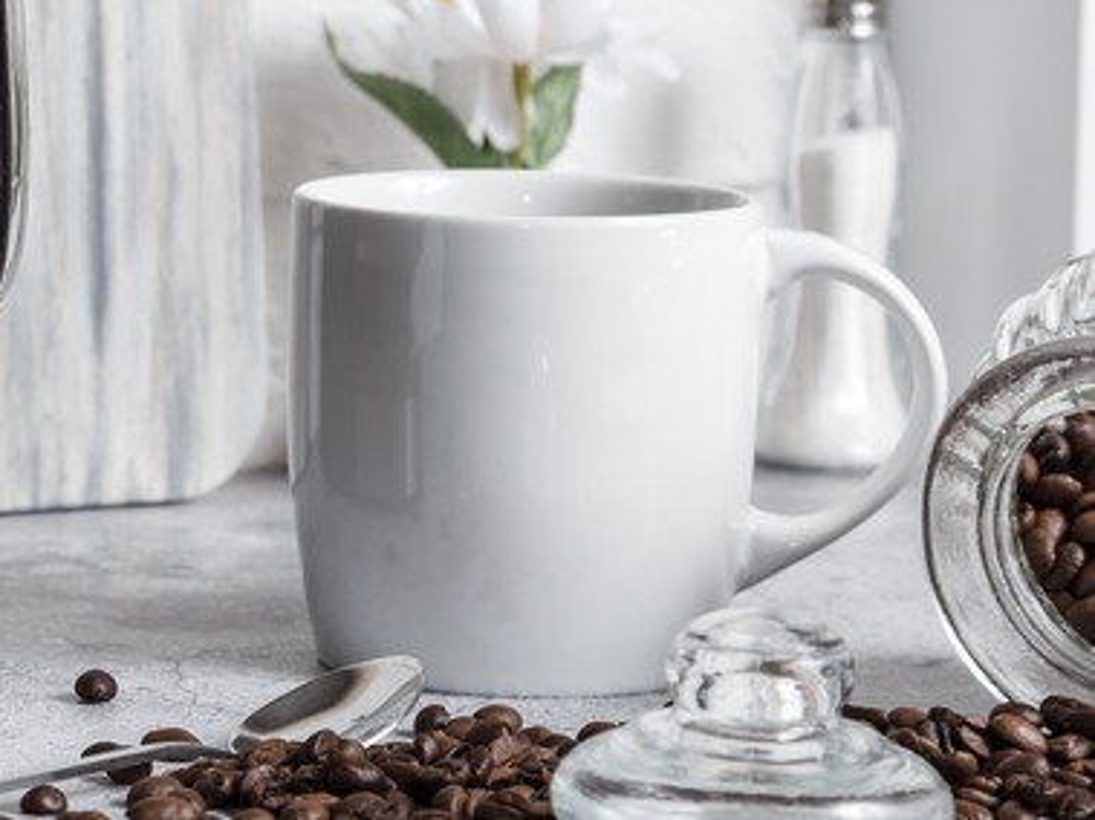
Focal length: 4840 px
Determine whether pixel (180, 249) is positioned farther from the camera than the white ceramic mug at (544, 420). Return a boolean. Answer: True
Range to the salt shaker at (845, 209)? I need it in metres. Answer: 1.184 m.
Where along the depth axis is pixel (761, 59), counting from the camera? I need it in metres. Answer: 1.237 m.
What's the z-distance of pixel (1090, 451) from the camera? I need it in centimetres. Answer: 95.1 cm.
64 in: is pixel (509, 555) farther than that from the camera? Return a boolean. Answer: False
